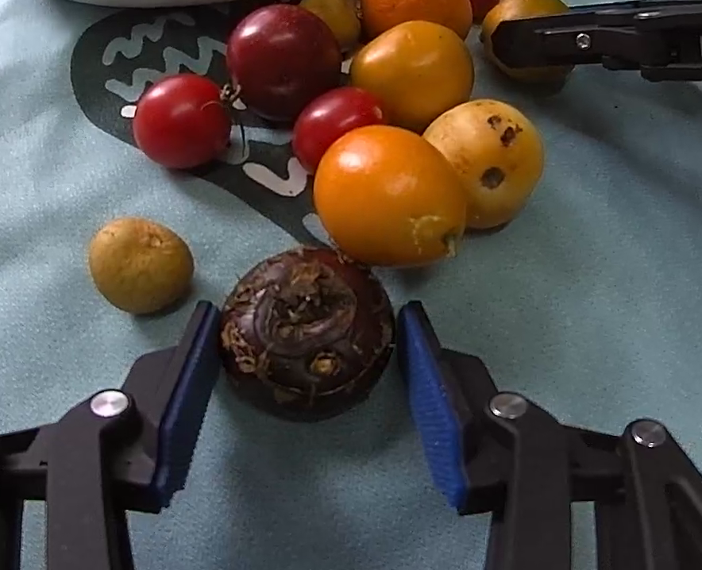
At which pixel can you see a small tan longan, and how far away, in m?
[140, 265], 0.111 m

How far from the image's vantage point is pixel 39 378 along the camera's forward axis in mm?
113

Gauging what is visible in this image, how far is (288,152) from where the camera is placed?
0.156 m

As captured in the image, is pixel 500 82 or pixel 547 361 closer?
pixel 547 361

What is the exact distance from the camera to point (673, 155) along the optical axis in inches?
6.66

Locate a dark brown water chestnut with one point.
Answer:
[307, 332]

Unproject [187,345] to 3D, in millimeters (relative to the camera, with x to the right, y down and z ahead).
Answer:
(-34, 14, 98)

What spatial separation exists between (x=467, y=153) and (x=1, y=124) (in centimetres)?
17.0

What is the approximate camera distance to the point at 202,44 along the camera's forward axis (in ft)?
0.567

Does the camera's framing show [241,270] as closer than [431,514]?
No

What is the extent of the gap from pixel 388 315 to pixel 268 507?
0.055 metres

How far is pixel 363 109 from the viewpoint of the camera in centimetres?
13.2

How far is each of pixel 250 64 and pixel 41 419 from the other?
12.2 centimetres

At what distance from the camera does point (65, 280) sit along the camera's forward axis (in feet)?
0.415

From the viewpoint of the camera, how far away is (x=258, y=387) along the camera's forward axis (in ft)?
0.350

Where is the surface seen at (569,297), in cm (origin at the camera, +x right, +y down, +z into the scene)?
(6.7, 0.6, 14.0)

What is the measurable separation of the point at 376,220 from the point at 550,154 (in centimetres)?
9.3

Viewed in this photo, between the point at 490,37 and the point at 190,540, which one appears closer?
the point at 190,540

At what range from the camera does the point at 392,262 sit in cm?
11.5
